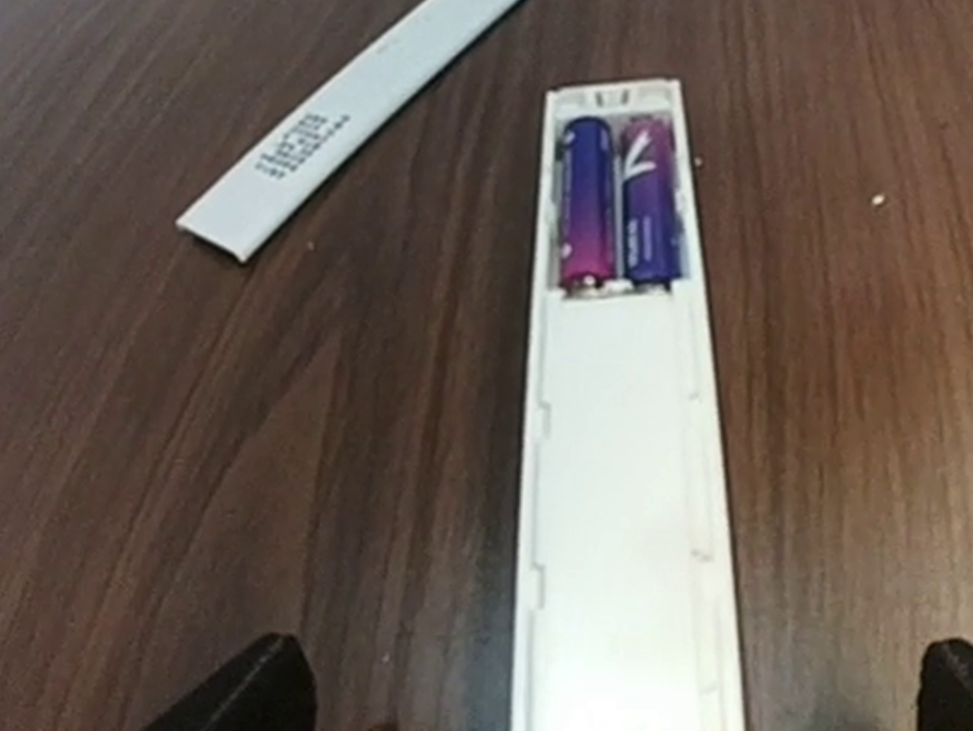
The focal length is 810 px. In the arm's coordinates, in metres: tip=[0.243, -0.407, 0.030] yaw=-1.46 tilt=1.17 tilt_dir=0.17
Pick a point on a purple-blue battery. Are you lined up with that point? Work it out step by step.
Purple-blue battery: at (649, 229)
Where the gripper would land if it went straight down: (613, 691)
Gap right in the picture: about 0.007 m
Gap up in the picture: about 0.079 m
Picture right, in the arm's axes = (cos(yaw), sin(yaw)) = (cos(-1.46), sin(-1.46)) = (0.111, -0.994)
Picture up, in the arm's axes = (-sin(yaw), cos(yaw)) = (0.994, 0.111)
Move = gap right * picture right + gap up * picture up = 0.007 * (0.111, -0.994) + 0.079 * (0.994, 0.111) = (0.079, 0.002) m
New position = tip + move = (0.243, -0.407) + (0.079, 0.002) = (0.322, -0.405) m
Length of the move = sqrt(0.079^2 + 0.002^2) = 0.079 m
Lined up (within 0.02 m)? 0.079 >= 0.02, so no
